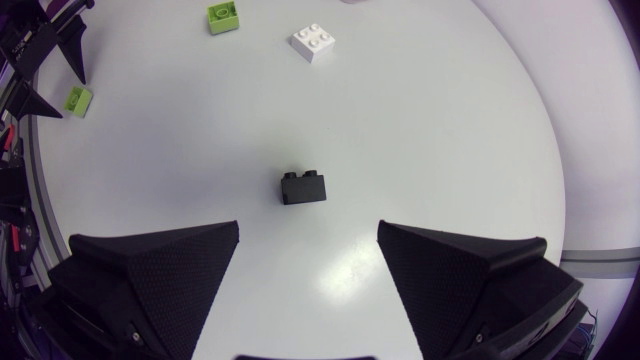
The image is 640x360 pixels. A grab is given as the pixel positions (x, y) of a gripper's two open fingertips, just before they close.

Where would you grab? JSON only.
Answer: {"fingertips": [[290, 26], [336, 68]]}

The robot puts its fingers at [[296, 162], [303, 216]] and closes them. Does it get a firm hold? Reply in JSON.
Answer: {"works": true}

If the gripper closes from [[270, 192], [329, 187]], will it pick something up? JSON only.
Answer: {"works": true}

